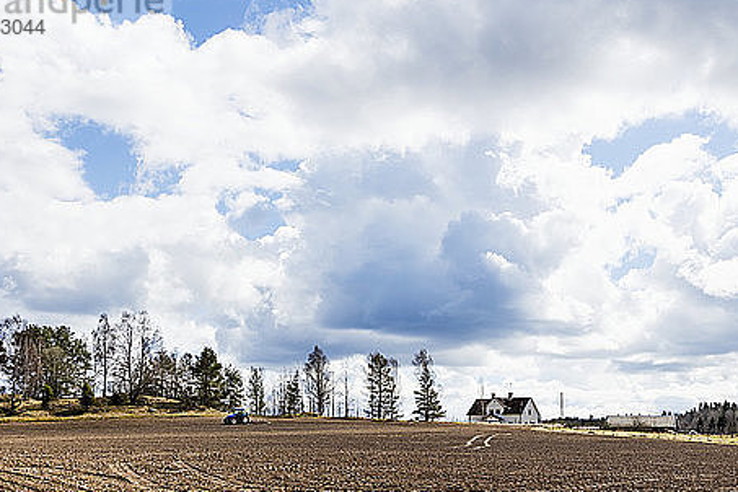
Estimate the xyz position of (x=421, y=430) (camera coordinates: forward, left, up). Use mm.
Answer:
(77998, -4569, -16233)

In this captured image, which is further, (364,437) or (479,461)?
(364,437)

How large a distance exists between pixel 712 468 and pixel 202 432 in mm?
41554

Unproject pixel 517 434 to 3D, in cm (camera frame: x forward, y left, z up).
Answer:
(7317, -1225, -1558)

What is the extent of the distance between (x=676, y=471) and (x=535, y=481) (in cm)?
837

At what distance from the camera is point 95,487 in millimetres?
27536

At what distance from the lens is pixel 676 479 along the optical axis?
32.4m

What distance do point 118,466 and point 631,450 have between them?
29.7m

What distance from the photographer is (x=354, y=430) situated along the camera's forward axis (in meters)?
76.6

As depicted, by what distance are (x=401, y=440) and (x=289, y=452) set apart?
49.1 feet

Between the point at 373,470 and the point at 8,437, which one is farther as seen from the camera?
the point at 8,437

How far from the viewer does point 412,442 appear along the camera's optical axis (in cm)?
5664

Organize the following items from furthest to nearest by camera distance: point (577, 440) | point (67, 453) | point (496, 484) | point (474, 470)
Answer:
point (577, 440)
point (67, 453)
point (474, 470)
point (496, 484)

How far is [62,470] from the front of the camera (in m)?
32.9

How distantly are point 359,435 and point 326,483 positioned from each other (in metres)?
36.8

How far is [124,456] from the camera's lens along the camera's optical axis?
40.0m

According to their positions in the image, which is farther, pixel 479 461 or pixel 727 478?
pixel 479 461

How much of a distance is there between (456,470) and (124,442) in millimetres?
25442

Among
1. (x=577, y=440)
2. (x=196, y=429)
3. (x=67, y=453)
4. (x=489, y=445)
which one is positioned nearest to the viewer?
(x=67, y=453)

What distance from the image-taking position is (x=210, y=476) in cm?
3181

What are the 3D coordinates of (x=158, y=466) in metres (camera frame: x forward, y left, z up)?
(35.27, 8.20, -8.65)

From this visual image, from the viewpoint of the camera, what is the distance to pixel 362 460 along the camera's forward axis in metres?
40.0

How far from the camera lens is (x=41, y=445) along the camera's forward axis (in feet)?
159
